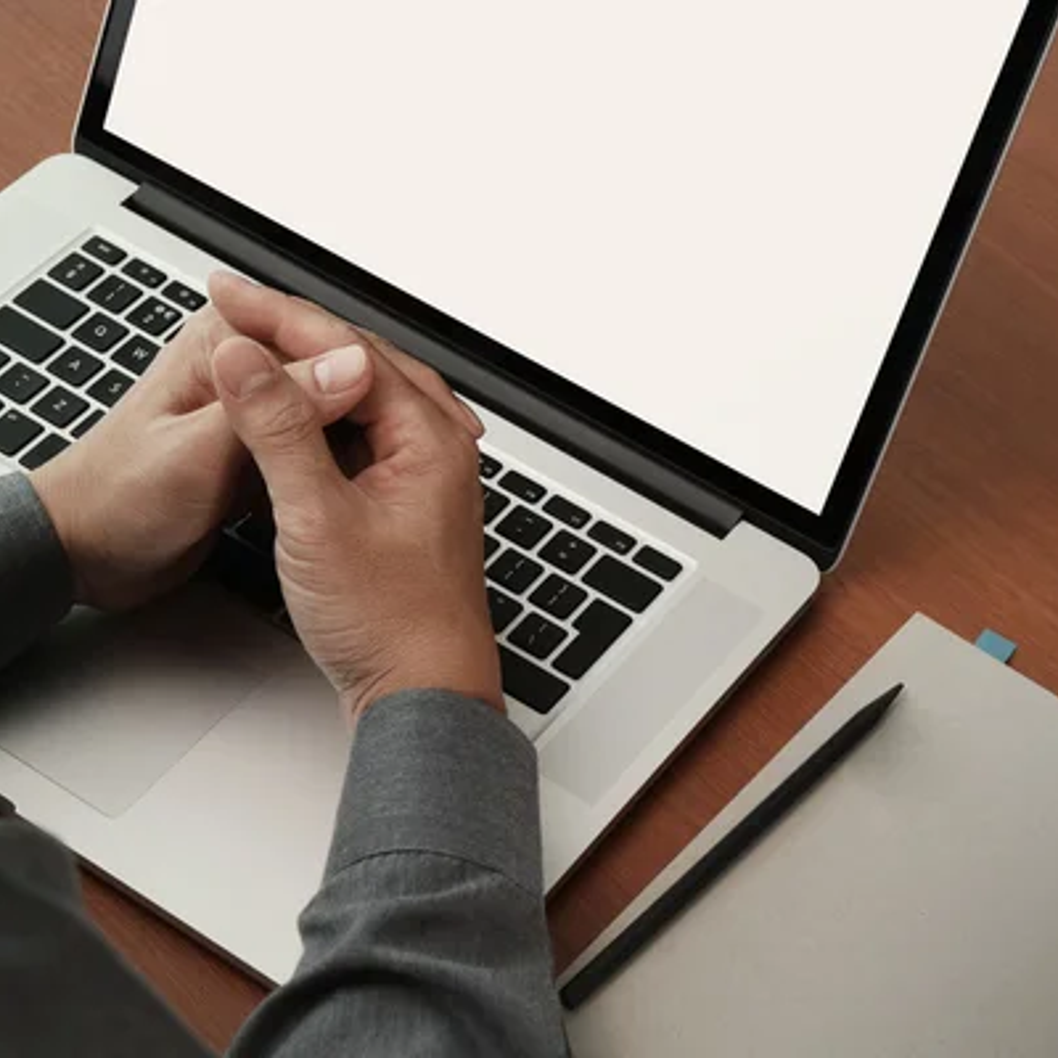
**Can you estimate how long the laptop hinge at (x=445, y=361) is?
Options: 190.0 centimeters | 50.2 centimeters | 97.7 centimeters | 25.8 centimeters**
25.8 centimeters

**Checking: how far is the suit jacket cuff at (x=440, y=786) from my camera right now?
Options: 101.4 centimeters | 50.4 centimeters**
101.4 centimeters

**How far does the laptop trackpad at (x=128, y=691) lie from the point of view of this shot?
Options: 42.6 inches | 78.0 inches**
42.6 inches

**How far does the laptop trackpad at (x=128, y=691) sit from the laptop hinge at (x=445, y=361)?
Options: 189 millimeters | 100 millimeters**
189 millimeters

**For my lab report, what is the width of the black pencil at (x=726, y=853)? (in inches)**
0.3 inches

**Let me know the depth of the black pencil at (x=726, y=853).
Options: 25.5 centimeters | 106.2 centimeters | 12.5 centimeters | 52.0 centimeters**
106.2 centimeters

